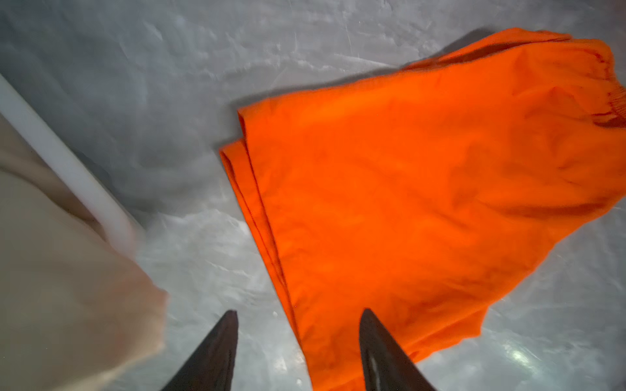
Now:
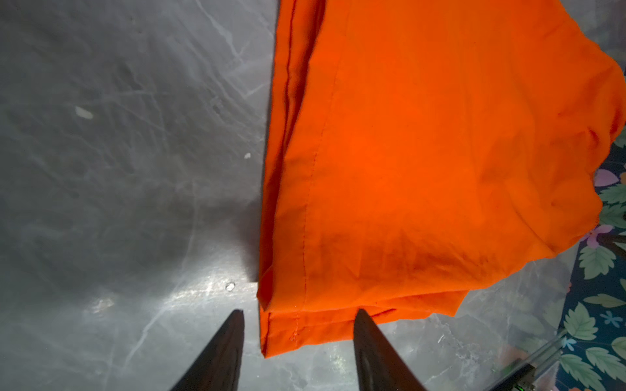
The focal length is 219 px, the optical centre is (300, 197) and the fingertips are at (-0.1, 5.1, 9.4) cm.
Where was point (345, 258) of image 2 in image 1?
[348, 343]
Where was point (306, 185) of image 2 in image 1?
[309, 312]
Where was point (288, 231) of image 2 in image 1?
[310, 344]
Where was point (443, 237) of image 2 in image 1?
[436, 276]
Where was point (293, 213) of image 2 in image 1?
[309, 331]
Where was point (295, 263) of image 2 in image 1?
[318, 363]
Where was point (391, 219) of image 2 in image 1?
[380, 291]
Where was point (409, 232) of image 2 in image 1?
[400, 291]
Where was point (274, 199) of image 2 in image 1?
[296, 328]
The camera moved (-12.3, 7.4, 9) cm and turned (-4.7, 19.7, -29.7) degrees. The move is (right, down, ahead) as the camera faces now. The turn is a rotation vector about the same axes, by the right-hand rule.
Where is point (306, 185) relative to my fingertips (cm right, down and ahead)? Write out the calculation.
In image 1: (309, 312)
Lens distortion: small
With the camera's turn undone = (309, 312) rotated by (4.7, -19.7, 29.7) degrees = (178, 269)
Parallax in x = 178 - 306 = -128 px
Pixels from centre = 178 - 300 = -122 px
Depth = (focal length × move right - pixels from centre × move ahead) / parallax = (219 × (-12.3) - (-122) × 9) / (-128) = (-2693.7 - (-1098)) / (-128) = -1595.7 / (-128) = 12.5 cm
Right of the camera = (x - centre x) × depth / focal length = (306 - 300) × 12.5 / 219 = 0.3 cm
Down from the camera = (y - centre y) × depth / focal length = (185 - 197) × 12.5 / 219 = -0.7 cm
Offset = (right, down, depth) - fingertips = (0.3, -0.7, 12.5) - (-0.1, 5.1, 9.4) = (0.4, -5.8, 3.1) cm
If I closed now, would that point be between the fingertips? no
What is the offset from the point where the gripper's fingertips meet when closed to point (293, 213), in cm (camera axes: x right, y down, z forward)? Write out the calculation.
In image 1: (309, 331)
Lens distortion: small, but non-square pixels can throw off triangulation
Estimated depth ≈ 12.9 cm
Right of the camera = (x - centre x) × depth / focal length = (293 - 300) × 12.9 / 219 = -0.4 cm
Down from the camera = (y - centre y) × depth / focal length = (213 - 197) × 12.9 / 219 = 0.9 cm
Offset = (right, down, depth) - fingertips = (-0.4, 0.9, 12.9) - (-0.1, 5.1, 9.4) = (-0.3, -4.2, 3.5) cm
If I closed now, would that point be between the fingertips? no
